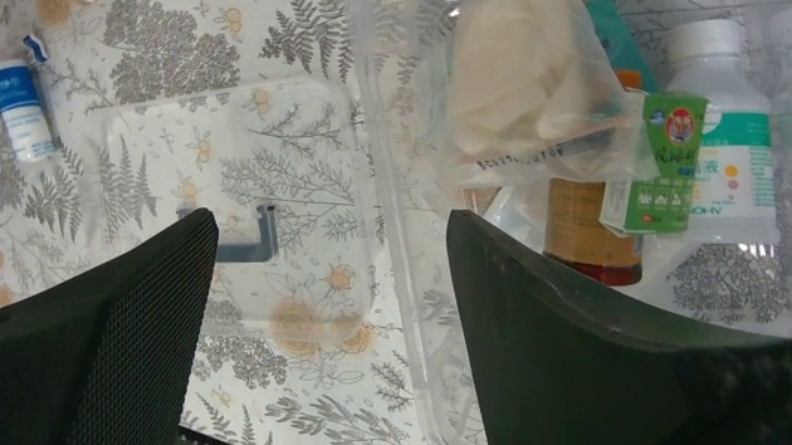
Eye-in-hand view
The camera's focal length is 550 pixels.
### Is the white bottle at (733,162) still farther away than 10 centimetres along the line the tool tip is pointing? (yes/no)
no

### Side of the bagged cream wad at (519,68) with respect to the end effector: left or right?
My answer: right.

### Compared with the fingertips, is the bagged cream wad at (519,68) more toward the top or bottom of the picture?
The bagged cream wad at (519,68) is nearer the top of the picture than the fingertips.

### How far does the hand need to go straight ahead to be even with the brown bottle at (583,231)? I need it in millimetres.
48 millimetres from the fingertips.

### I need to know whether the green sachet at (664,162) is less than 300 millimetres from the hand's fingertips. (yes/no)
yes

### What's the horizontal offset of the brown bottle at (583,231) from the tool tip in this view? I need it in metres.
0.114 metres right, roughly.

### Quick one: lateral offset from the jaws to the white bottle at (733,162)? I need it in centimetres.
I'd say 16.7 centimetres right.

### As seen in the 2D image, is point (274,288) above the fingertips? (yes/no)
No.

